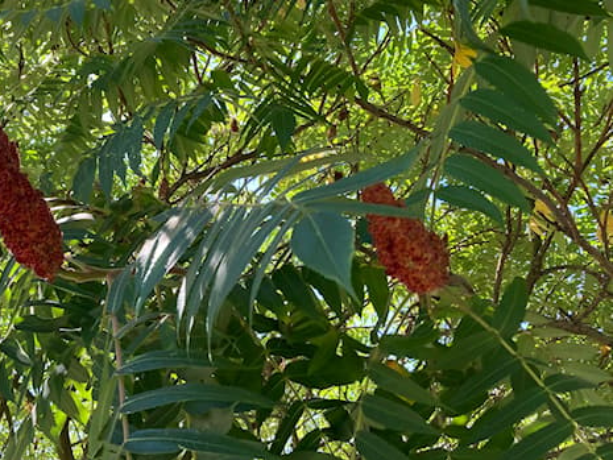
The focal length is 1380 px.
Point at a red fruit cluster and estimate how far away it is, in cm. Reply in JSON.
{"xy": [15, 198], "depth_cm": 114.9}
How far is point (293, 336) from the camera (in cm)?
122.6
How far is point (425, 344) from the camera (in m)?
1.15
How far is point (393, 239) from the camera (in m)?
1.02
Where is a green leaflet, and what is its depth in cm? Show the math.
Pixel: (193, 396)
Edges: (124, 402), (273, 401)
Size in pixels = sqrt((273 - 124)^2 + (402 - 401)^2) = 149 px
True size: about 11.0 cm
Depth = focal length * true size / size in pixels = 1380 * 11.0 / 149 = 101.9 cm
